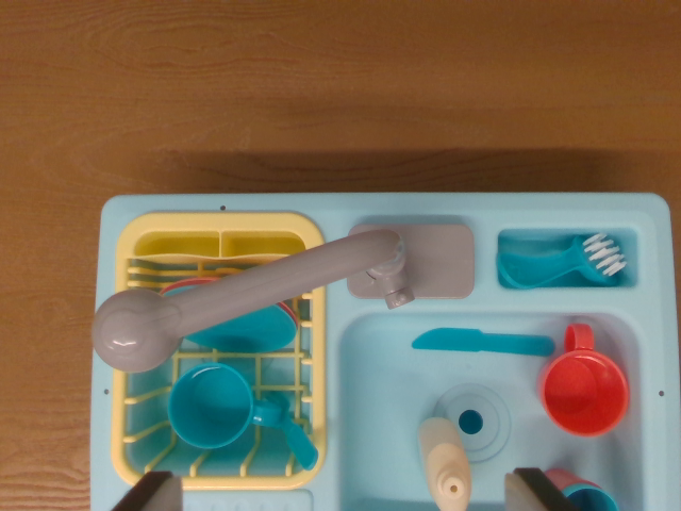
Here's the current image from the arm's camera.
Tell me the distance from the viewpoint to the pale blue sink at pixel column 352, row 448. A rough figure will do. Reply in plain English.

About 0.50 m.

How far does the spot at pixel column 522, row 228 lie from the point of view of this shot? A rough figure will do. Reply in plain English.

Its depth is about 0.44 m.

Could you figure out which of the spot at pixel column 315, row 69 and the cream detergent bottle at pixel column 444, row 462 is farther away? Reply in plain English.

The spot at pixel column 315, row 69 is further away.

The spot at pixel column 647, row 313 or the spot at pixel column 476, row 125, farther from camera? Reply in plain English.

The spot at pixel column 476, row 125, it's more distant.

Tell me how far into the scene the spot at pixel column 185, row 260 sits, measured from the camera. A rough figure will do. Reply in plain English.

The depth is 0.46 m.

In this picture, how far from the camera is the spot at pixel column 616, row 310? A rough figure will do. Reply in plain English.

It's roughly 0.44 m from the lens.

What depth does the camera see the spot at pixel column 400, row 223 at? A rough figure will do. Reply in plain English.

The depth is 0.45 m.

